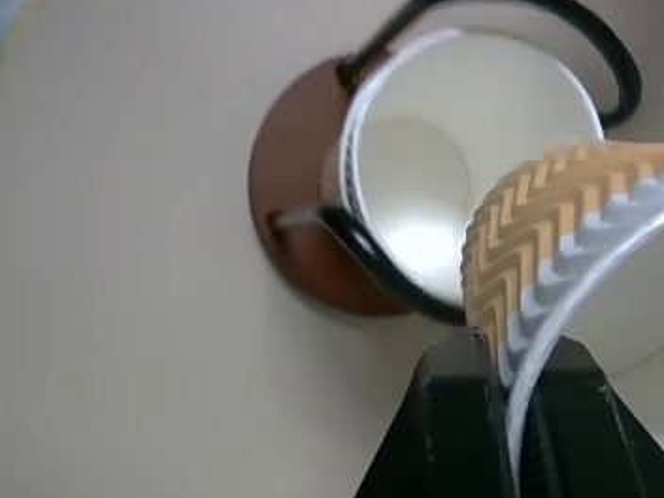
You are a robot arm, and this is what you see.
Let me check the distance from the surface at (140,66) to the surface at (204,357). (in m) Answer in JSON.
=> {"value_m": 0.110}
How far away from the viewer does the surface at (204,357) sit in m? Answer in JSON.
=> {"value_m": 0.289}
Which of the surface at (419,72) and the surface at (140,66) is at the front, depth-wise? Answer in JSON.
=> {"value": "surface at (419,72)"}
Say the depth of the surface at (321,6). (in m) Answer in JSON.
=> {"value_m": 0.296}
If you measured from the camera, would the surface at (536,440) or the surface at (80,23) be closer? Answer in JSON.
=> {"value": "surface at (536,440)"}
